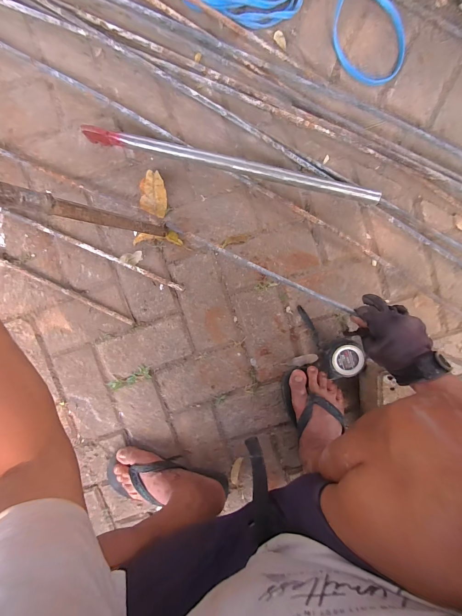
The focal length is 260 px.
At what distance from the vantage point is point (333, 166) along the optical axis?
52.3 centimetres

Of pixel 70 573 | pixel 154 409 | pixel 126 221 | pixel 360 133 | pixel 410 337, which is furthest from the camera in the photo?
pixel 154 409

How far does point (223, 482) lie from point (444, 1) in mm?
1045

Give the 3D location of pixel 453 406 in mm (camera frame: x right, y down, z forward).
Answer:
(169, 75, 200)

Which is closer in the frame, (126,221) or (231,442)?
(126,221)

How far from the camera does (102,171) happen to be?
0.53 meters

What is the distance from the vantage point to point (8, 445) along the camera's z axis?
23.9cm

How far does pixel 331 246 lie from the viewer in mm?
538

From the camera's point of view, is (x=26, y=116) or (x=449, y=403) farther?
(x=26, y=116)

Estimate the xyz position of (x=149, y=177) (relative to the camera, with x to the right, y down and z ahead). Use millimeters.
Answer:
(-162, -259, 521)

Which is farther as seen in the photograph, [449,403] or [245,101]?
[245,101]

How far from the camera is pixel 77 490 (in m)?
0.27

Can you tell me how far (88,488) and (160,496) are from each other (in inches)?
7.70

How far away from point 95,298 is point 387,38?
757 millimetres

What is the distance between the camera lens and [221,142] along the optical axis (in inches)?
20.35

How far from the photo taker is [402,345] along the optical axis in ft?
1.29

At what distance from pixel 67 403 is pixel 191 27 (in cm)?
79.6

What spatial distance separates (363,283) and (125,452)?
0.62 meters

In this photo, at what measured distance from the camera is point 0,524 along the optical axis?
200mm

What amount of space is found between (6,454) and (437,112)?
83.0 centimetres

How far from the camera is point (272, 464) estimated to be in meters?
0.59

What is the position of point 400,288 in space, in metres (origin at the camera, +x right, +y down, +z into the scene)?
(0.353, -0.040, 0.547)

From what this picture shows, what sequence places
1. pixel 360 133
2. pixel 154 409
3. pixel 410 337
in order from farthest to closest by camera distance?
pixel 154 409 → pixel 360 133 → pixel 410 337
